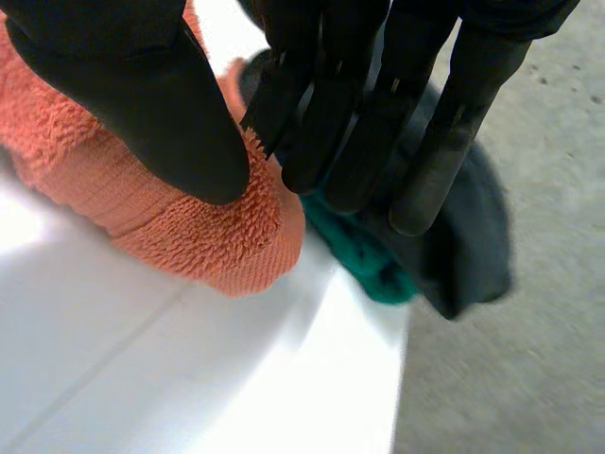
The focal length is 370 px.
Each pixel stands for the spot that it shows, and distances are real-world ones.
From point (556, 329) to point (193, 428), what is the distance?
74.6 cm

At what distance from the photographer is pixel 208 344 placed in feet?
0.486

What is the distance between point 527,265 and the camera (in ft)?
2.104

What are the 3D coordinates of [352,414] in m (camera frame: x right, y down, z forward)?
(0.027, 0.095, 0.185)

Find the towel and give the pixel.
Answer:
(188,237)

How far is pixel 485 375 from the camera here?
0.754 meters

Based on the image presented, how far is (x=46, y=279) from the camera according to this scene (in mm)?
119

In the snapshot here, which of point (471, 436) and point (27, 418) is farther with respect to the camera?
point (471, 436)

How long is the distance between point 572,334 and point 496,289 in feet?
2.084

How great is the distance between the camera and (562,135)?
55.1cm

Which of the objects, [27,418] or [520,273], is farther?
[520,273]

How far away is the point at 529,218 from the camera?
2.002 feet

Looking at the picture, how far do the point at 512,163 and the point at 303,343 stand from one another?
548mm

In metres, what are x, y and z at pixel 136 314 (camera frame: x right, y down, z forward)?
(-0.059, 0.033, 0.134)

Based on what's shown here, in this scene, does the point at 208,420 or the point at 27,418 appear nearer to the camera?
the point at 27,418

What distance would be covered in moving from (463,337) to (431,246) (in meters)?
0.643

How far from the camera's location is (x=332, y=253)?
238 millimetres

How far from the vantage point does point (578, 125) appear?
1.769ft
